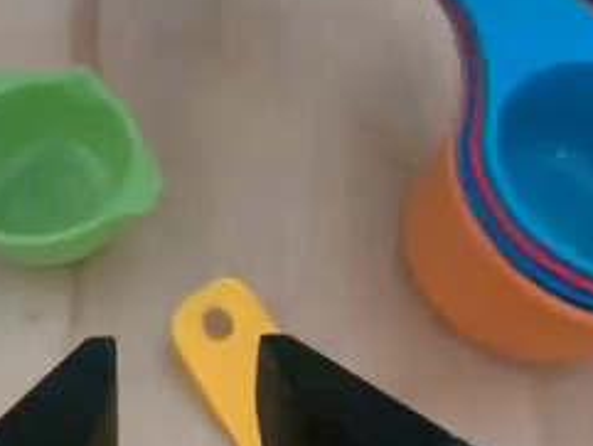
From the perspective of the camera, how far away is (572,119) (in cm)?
25.9

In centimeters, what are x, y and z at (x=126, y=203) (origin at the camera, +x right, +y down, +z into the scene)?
(-4.8, -0.6, 22.2)

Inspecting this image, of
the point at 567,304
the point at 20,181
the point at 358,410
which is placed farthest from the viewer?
the point at 20,181

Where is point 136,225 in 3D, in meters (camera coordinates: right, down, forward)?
(-0.053, 0.001, 0.258)

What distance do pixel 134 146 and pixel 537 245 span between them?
11.0cm

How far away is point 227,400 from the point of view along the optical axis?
0.233 meters

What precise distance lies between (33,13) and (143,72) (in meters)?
0.049

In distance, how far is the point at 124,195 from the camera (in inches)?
8.77

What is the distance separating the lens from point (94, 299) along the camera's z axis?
0.795ft

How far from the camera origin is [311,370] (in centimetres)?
9.5

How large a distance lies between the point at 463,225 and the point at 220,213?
79mm

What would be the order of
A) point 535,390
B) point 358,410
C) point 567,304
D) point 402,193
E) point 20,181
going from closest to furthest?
1. point 358,410
2. point 567,304
3. point 20,181
4. point 535,390
5. point 402,193

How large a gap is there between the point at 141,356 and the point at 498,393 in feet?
0.361

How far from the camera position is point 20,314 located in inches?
9.21

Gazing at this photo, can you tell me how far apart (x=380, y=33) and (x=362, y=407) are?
0.252 m

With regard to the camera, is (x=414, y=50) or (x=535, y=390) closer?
(x=535, y=390)

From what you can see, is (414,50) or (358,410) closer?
(358,410)

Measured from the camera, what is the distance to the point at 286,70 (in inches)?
11.85

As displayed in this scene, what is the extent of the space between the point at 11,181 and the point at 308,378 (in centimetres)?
18.0

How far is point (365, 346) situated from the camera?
260 mm

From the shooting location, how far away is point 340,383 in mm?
92

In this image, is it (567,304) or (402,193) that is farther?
(402,193)

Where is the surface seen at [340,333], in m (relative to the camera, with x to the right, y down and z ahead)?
(0.012, 0.035, 0.259)
